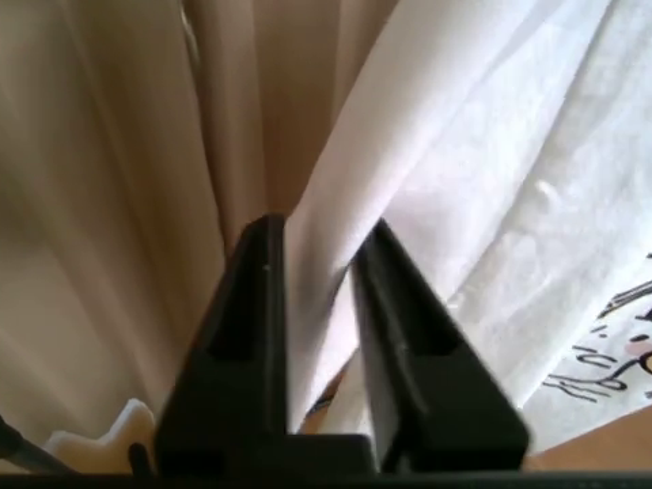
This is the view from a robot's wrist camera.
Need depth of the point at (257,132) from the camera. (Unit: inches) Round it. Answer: 27 in.
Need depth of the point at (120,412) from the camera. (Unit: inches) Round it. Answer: 45 in.
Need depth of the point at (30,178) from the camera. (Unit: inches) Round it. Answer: 21 in.
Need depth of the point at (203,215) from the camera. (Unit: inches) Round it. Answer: 28 in.
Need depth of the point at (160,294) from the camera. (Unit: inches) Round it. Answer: 35 in.
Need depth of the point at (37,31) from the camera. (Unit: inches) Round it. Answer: 17 in.
